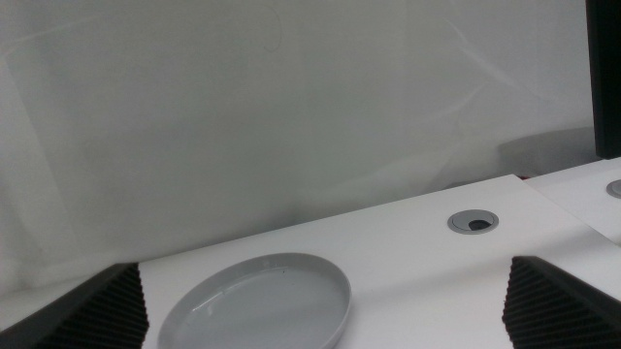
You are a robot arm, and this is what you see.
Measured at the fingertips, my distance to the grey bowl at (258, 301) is 363mm.
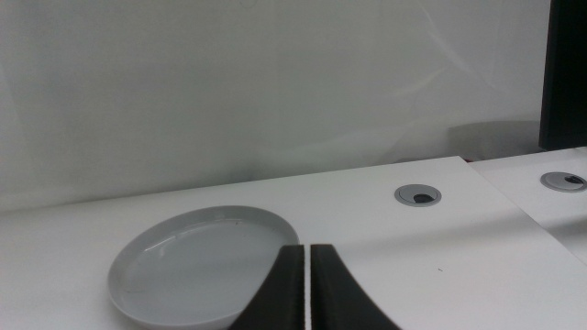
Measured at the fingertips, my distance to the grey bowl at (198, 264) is 334mm.
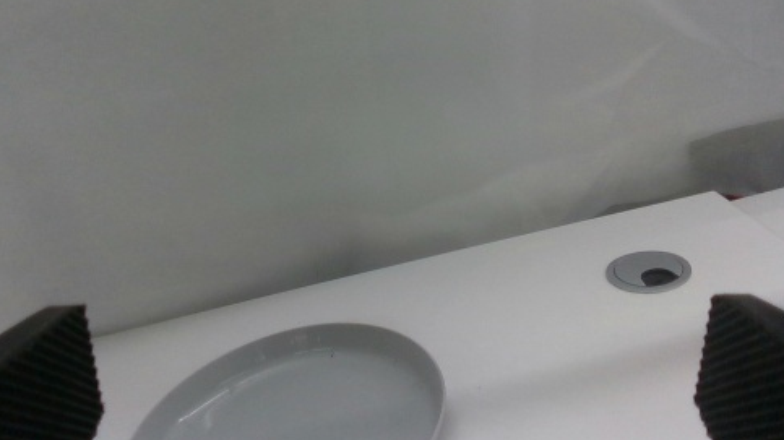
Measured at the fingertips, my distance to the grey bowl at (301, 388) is 380mm.
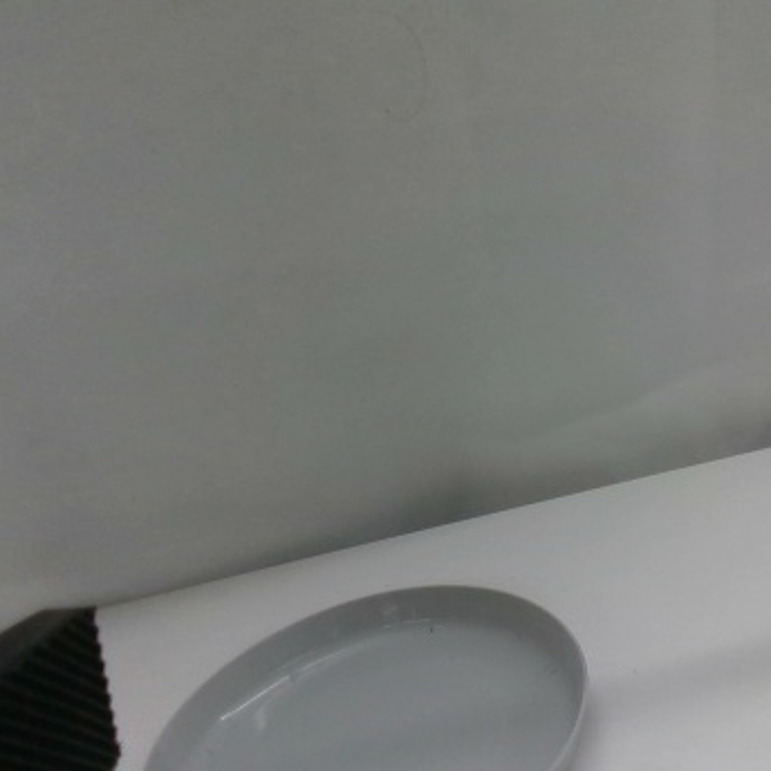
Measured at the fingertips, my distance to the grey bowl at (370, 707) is 358mm.
